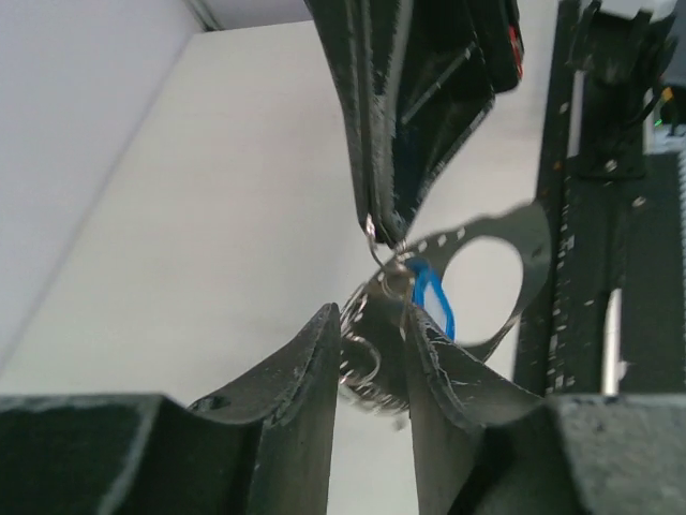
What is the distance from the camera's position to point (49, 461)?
3.3 centimetres

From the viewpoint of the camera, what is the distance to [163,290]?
669mm

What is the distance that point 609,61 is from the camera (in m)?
0.44

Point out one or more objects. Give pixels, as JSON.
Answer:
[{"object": "blue key", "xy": [435, 304]}, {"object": "keyring", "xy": [533, 243]}]

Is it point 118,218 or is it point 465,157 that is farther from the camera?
point 118,218

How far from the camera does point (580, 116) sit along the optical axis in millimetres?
554

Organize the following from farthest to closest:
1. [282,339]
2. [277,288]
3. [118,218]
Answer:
[118,218] > [277,288] > [282,339]

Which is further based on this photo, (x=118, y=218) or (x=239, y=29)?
(x=239, y=29)

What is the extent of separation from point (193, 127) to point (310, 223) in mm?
340

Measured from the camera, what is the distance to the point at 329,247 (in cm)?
60.1

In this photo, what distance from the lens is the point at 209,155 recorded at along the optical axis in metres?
0.77

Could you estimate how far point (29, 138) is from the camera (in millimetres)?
716

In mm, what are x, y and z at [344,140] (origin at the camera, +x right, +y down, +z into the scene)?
(4, -173, 681)

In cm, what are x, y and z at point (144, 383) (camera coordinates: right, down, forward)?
(-25.2, 16.1, 60.5)

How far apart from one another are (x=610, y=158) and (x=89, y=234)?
776mm

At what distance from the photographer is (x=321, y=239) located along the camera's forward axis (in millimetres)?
611

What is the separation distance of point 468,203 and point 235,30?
644 mm

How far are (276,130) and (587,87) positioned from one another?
17.83 inches
